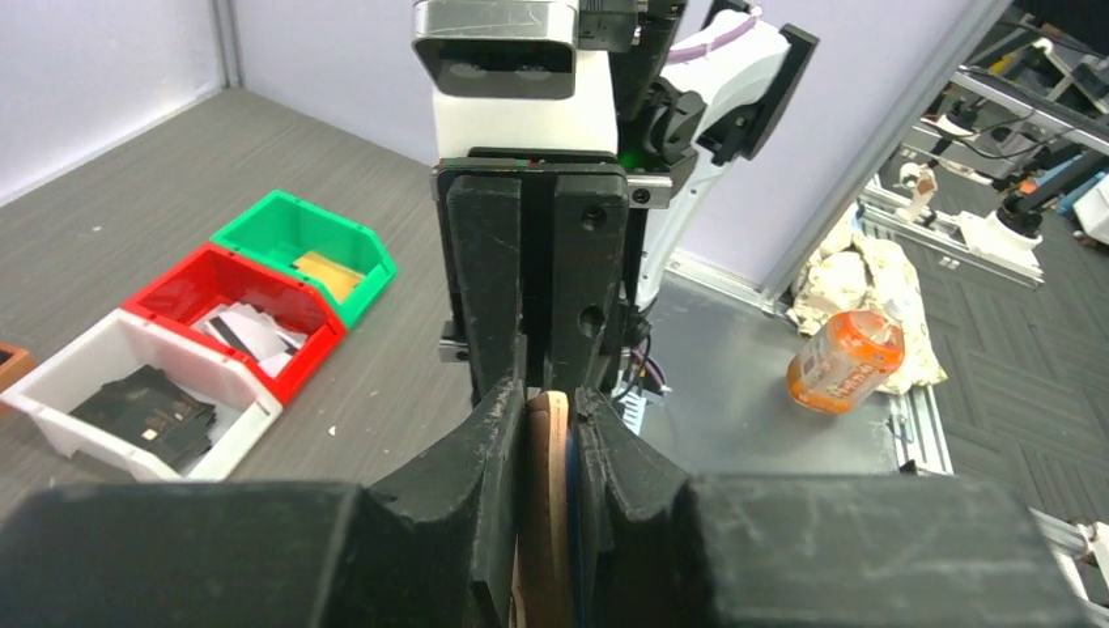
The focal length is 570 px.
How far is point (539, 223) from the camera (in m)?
0.184
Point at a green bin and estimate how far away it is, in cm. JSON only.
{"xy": [283, 229], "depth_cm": 73.7}
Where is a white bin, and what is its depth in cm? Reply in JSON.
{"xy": [124, 343], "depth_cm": 56.8}
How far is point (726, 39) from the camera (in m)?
0.410
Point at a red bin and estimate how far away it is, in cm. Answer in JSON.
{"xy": [217, 278], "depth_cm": 66.0}
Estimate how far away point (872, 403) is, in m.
0.867
